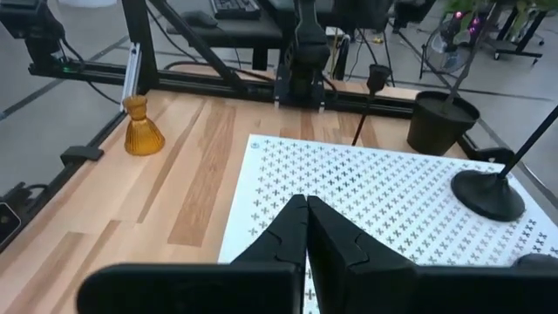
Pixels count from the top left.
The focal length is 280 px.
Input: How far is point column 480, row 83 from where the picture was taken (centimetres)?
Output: Point column 480, row 83 sits about 319.7 centimetres away.
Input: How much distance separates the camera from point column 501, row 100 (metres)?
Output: Depth: 2.907 metres.
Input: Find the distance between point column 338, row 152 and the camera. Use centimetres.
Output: Roughly 33.4 centimetres.
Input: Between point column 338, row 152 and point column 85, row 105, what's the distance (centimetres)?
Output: About 249.3 centimetres, straight-line.
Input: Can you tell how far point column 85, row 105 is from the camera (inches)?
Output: I'd say 86.7 inches.
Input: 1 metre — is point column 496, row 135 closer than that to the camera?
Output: no
